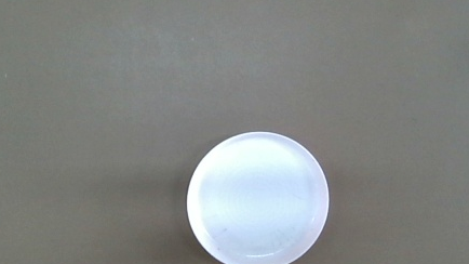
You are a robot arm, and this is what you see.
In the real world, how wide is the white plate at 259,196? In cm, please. 18.4 centimeters, roughly.
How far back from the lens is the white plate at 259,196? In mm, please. Its depth is about 561 millimeters.
